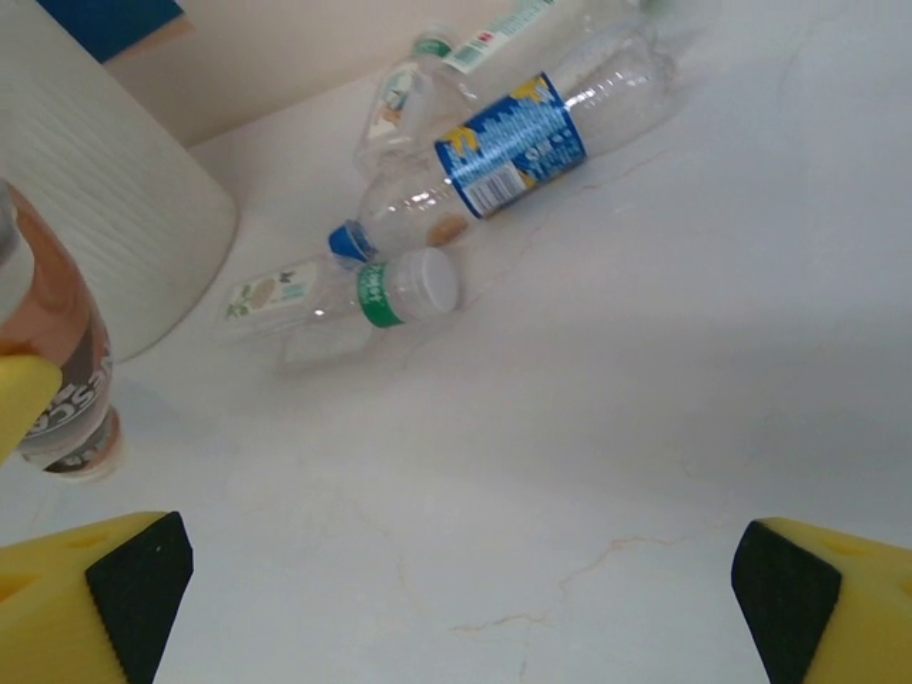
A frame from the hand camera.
Along its longest axis, the blue-capped bottle near (580, 110) measures 224 millimetres.
To grasp the blue-capped bottle near (580, 110), the gripper must open about 53 millimetres.
